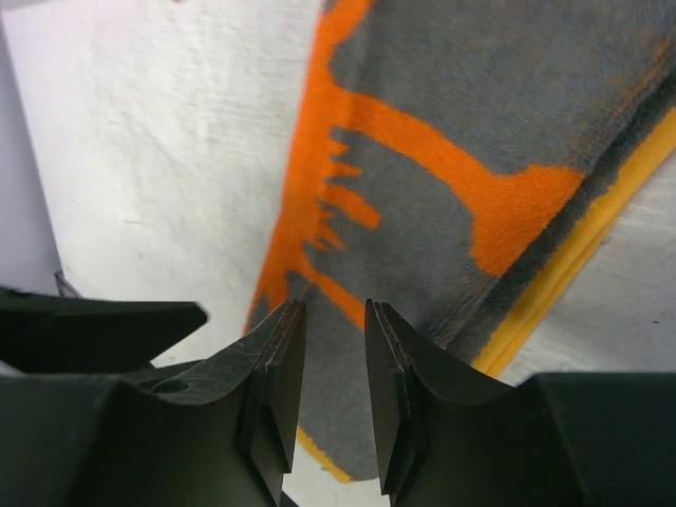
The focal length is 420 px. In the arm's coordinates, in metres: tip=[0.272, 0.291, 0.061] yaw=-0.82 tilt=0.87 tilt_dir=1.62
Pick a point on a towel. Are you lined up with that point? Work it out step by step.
Towel: at (475, 139)
Spot straight below the gripper: (397, 270)
Error right in the image ~ 0.029 m
Error up in the image ~ 0.058 m
Image right, in the arm's axes = (cos(yaw), sin(yaw)) = (cos(-0.82), sin(-0.82)) = (0.682, -0.731)
Image up, in the arm's axes = (-sin(yaw), cos(yaw)) = (0.731, 0.682)
Move = error right * image right + error up * image up = 0.029 * (0.682, -0.731) + 0.058 * (0.731, 0.682) = (0.062, 0.018) m
Goal = tip + move = (0.272, 0.291) + (0.062, 0.018) = (0.334, 0.309) m
Length of the move = sqrt(0.062**2 + 0.018**2) = 0.065 m
Lined up (within 0.02 m)? 0.065 >= 0.02, so no
